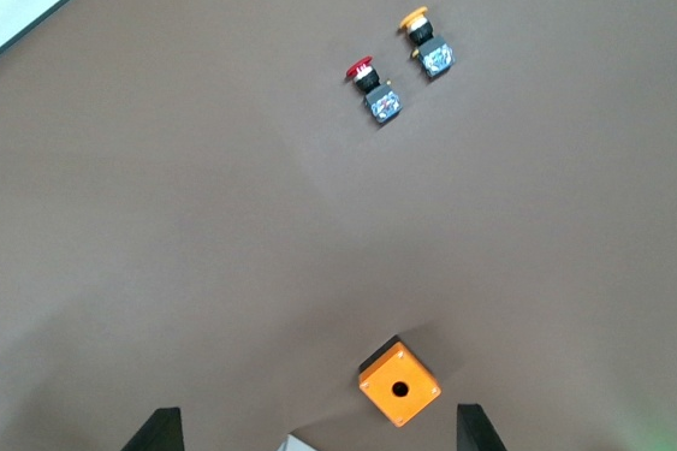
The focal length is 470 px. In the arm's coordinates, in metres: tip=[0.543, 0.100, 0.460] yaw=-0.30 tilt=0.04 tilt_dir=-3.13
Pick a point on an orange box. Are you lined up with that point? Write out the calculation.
Orange box: at (393, 380)
Spot straight below the gripper: (352, 245)
Error right in the picture: about 0.051 m
Error up in the picture: about -0.163 m
Picture right, in the arm's axes = (cos(yaw), sin(yaw)) = (cos(-0.30), sin(-0.30)) = (0.955, -0.296)
Picture up, in the arm's axes = (-sin(yaw), cos(yaw)) = (0.296, 0.955)
Move = error right * picture right + error up * picture up = 0.051 * (0.955, -0.296) + (-0.163) * (0.296, 0.955) = (0.000, -0.171) m
New position = tip + move = (0.543, 0.100) + (0.000, -0.171) = (0.543, -0.071) m
Length of the move = sqrt(0.000^2 + (-0.171)^2) = 0.171 m
Lined up (within 0.02 m)? 0.171 >= 0.02, so no
